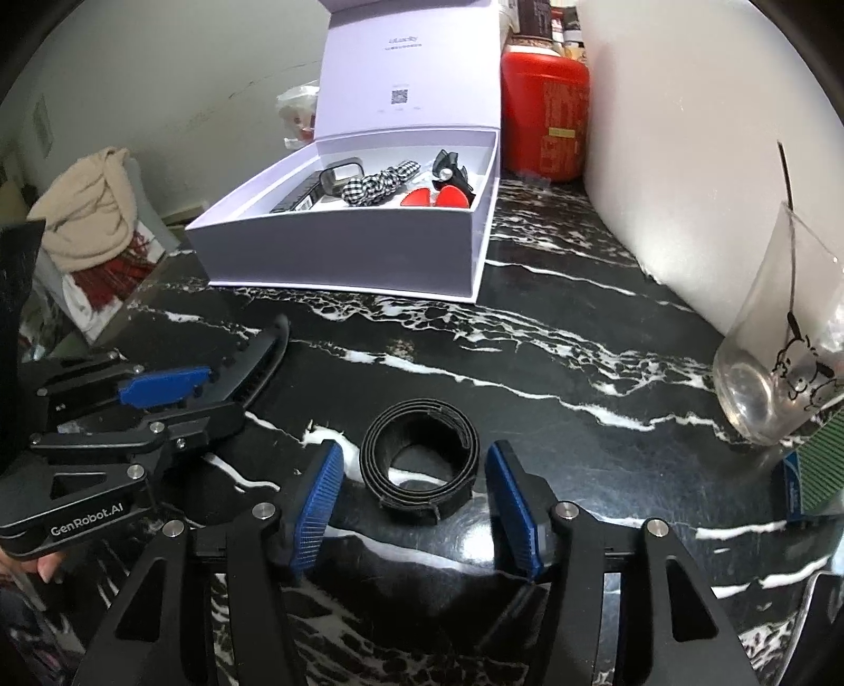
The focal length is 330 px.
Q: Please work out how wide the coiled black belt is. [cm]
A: 4.0
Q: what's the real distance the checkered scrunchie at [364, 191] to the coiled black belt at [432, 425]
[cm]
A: 22.2
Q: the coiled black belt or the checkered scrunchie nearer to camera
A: coiled black belt
